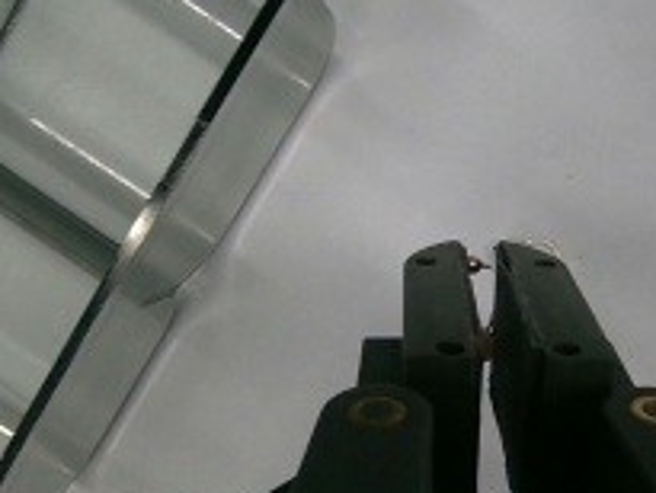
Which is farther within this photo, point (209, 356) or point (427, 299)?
point (209, 356)

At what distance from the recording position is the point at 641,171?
13.1cm

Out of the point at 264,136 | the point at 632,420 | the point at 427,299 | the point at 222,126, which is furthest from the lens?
the point at 264,136

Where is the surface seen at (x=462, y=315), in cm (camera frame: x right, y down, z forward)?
(1.6, 0.8, 8.2)

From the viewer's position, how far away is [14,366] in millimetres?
163

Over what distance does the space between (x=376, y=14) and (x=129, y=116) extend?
0.179 feet

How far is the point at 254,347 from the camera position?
15.2cm

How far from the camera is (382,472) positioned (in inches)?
2.35

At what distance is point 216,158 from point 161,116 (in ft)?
0.120

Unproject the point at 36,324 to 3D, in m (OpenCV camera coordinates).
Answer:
(-0.063, 0.017, 0.160)

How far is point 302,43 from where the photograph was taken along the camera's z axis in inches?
5.05

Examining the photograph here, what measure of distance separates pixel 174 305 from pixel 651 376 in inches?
3.95

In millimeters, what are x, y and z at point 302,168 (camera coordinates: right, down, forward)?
(-5, -16, 145)

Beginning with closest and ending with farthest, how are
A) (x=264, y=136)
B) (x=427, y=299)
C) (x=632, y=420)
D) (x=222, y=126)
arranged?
(x=632, y=420), (x=427, y=299), (x=222, y=126), (x=264, y=136)

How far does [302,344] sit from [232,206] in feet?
0.106

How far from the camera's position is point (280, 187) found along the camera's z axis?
0.147 metres

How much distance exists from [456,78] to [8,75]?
9.2 centimetres

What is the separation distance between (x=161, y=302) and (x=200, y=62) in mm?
49

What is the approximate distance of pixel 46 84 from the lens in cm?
15.3

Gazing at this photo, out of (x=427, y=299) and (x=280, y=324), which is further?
(x=280, y=324)

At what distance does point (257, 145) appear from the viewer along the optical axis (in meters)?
0.140

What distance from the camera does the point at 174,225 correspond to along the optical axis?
0.118 m

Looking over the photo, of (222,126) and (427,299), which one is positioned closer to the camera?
(427,299)
